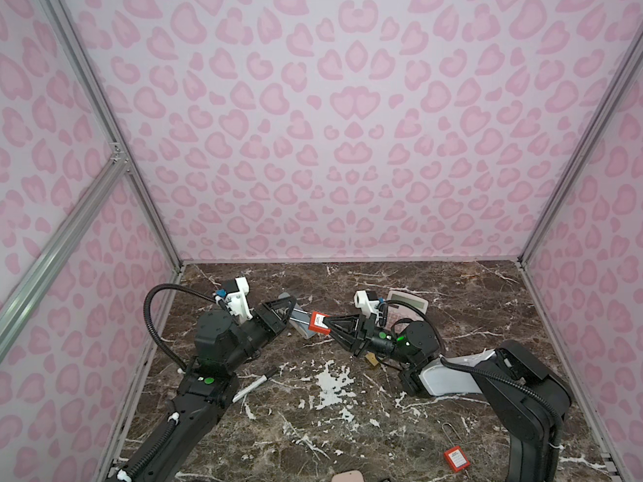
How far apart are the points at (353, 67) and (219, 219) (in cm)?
57.9
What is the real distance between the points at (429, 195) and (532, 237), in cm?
38.9
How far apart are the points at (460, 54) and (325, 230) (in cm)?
57.7
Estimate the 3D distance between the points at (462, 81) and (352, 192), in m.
0.386
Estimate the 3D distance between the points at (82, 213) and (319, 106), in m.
0.590
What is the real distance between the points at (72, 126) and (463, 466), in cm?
113.4
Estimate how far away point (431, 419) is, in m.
0.890
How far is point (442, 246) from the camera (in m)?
1.232
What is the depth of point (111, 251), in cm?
93.6
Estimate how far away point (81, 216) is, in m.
0.776
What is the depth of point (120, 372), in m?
0.972
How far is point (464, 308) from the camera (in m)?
1.107
